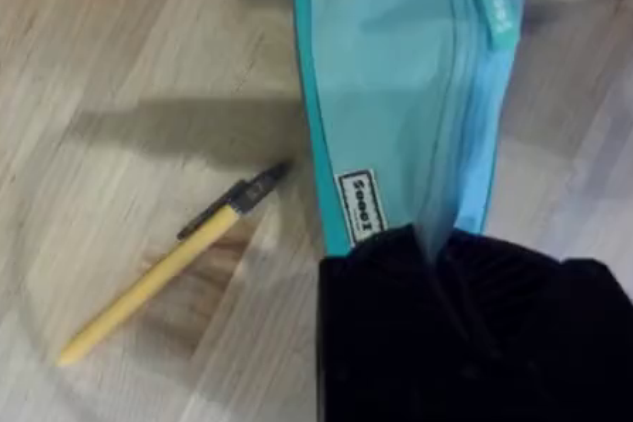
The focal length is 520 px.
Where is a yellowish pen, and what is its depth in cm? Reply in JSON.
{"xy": [162, 276], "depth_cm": 25.2}
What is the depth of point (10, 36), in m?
0.249
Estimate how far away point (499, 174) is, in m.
0.277
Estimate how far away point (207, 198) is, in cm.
26.1
